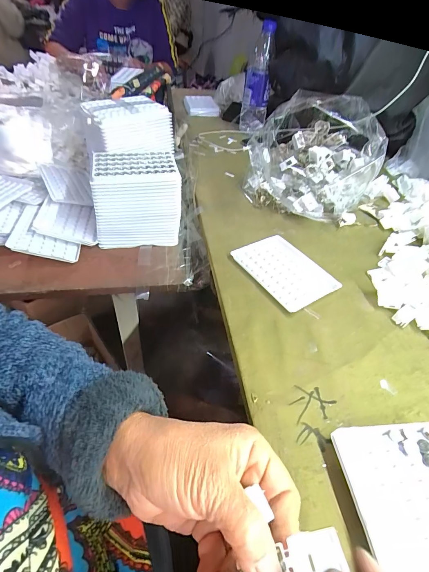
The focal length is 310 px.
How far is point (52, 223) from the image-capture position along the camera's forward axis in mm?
491

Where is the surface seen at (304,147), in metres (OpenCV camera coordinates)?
(0.160, -0.244, 0.542)

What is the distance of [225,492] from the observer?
0.542 ft

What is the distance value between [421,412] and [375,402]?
4.4 cm

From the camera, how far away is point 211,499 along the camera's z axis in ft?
0.534

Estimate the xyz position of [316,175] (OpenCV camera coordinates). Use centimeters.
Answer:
(16.8, -18.3, 50.7)

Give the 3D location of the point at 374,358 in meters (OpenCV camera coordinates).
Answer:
(0.177, 0.080, 0.339)

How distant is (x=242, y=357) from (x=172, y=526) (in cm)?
16.4

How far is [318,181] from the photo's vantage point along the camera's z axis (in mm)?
512

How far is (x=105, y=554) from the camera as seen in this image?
25.2cm

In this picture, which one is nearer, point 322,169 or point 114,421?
point 114,421

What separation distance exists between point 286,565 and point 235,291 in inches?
10.46

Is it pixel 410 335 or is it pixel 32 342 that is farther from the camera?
pixel 410 335

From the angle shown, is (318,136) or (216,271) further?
(318,136)

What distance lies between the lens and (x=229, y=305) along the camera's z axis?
37.9 cm

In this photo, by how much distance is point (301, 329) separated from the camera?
14.13 inches

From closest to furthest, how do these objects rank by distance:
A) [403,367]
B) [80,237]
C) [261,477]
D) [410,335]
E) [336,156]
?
[261,477], [403,367], [410,335], [80,237], [336,156]

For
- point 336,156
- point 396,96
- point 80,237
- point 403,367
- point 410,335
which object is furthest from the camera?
point 396,96

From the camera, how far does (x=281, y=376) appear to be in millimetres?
315

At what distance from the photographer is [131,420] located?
0.208 meters

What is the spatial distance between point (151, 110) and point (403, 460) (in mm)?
575

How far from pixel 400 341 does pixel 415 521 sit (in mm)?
184

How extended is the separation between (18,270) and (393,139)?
0.823 meters
